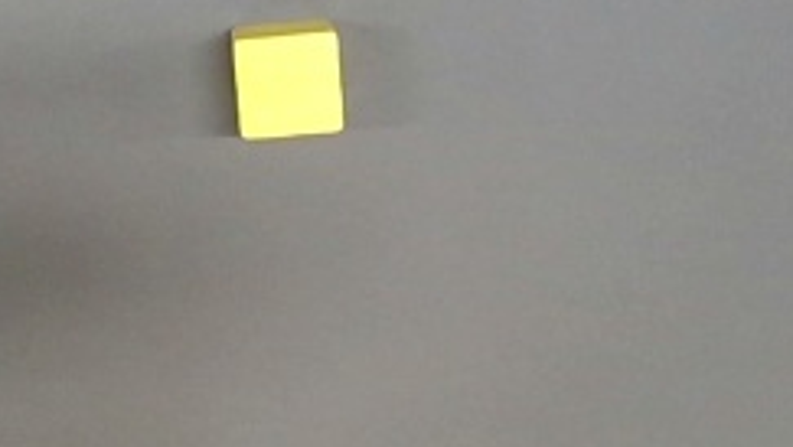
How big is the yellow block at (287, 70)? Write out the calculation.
Physical span ≈ 5.3 cm
Edge pixels: (283, 24), (293, 134)
Apparent span = sqrt((293 - 283)^2 + (134 - 24)^2) = 110 px
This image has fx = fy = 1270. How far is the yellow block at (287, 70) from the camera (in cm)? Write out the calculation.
Distance = focal length * physical span / apparent span = 1270 * 5.3 / 110 = 61.2 cm
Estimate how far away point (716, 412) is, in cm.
68.7
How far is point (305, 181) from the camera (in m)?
0.660
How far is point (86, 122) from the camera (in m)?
0.653
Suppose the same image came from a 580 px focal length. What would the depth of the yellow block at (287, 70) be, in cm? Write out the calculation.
Distance = focal length * physical span / apparent span = 580 * 5.3 / 110 = 27.9 cm
